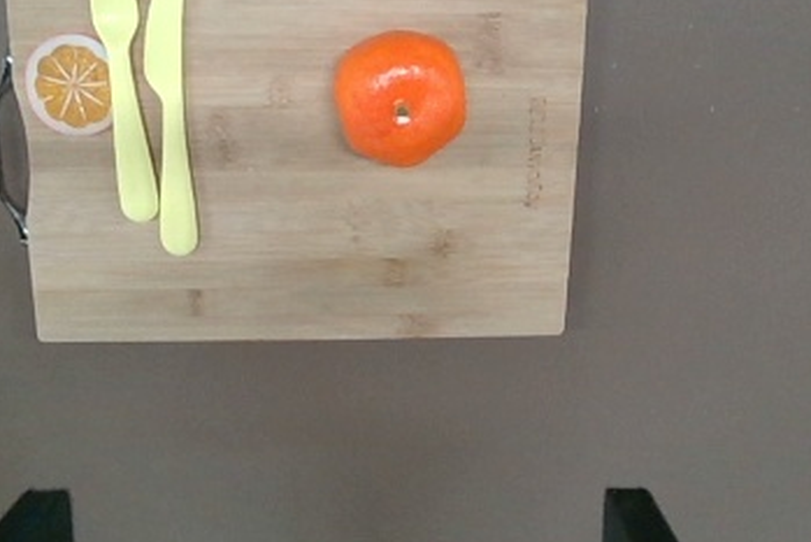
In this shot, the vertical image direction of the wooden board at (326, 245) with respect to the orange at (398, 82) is down.
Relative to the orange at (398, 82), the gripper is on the left.
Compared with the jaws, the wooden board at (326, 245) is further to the left in the image.
